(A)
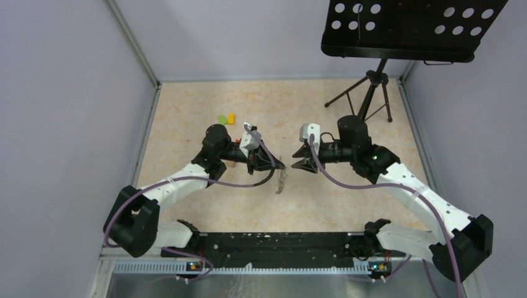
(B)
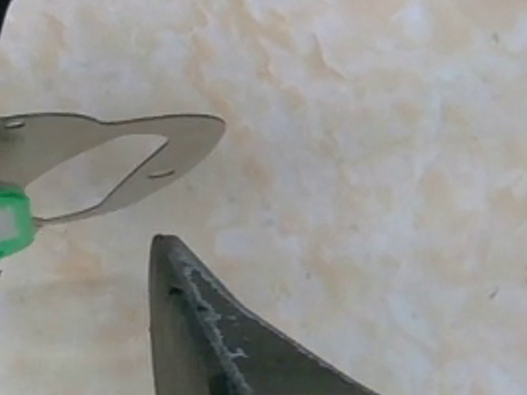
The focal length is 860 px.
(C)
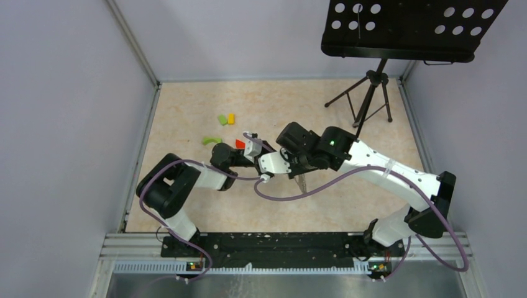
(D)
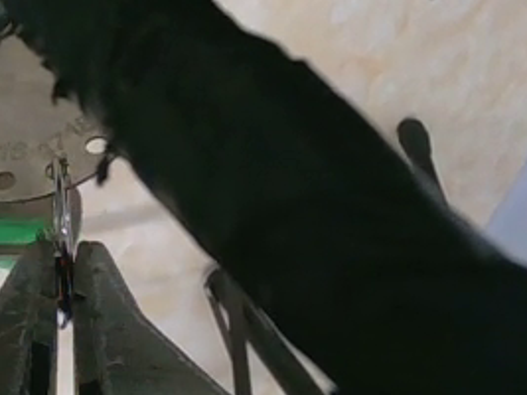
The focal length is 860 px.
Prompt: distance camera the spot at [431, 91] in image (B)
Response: The depth at the spot at [431, 91] in image (B) is 435 mm.

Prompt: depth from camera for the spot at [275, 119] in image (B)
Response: Seen from the camera, the spot at [275, 119] in image (B) lies at a depth of 410 mm.

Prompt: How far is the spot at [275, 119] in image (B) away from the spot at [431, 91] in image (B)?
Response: The estimated distance from the spot at [431, 91] in image (B) to the spot at [275, 119] in image (B) is 80 mm.

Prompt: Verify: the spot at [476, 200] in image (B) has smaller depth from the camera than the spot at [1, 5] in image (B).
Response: No.

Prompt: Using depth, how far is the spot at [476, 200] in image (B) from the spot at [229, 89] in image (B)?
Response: The Euclidean distance from the spot at [476, 200] in image (B) to the spot at [229, 89] in image (B) measures 125 mm.

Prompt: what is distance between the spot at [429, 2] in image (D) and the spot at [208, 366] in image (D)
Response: The actual distance between the spot at [429, 2] in image (D) and the spot at [208, 366] in image (D) is close to 304 mm.

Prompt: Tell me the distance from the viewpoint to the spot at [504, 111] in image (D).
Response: The depth at the spot at [504, 111] in image (D) is 641 mm.

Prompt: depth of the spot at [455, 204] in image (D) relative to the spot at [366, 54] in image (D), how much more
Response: The distance from the camera to the spot at [455, 204] in image (D) minus the distance to the spot at [366, 54] in image (D) comes out to 183 mm.

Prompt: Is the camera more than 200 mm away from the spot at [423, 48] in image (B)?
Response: Yes.

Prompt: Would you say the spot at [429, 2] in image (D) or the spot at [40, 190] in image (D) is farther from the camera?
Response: Ranking the spot at [429, 2] in image (D) and the spot at [40, 190] in image (D) by depth, the farther comes out as the spot at [429, 2] in image (D).

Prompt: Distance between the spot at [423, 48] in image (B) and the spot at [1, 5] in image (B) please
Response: The Euclidean distance from the spot at [423, 48] in image (B) to the spot at [1, 5] in image (B) measures 317 mm.

